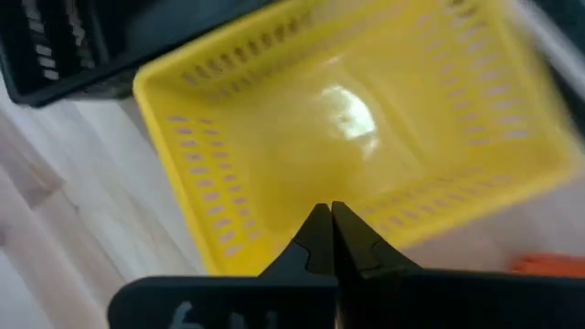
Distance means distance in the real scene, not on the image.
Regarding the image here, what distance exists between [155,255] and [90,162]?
0.099 metres

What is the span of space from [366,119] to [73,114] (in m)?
0.249

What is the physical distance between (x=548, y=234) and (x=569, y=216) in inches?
0.69

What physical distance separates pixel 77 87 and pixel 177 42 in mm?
57

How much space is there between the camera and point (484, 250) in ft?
0.663

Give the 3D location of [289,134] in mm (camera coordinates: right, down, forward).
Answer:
(-5, -22, 196)

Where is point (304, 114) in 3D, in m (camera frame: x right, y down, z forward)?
(0.005, -0.035, 0.195)

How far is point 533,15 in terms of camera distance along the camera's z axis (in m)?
0.195

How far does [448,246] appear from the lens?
205mm

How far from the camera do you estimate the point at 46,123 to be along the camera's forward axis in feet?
0.846

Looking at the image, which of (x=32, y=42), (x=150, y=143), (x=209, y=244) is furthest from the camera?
(x=150, y=143)

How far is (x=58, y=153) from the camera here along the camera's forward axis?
256mm

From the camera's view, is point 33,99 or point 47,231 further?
point 47,231

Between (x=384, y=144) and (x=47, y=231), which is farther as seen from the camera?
(x=47, y=231)

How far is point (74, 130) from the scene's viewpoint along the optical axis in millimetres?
254

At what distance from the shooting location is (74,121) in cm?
25.4

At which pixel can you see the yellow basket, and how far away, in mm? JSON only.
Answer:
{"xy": [366, 137], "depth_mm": 194}

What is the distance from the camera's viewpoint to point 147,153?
0.244 metres
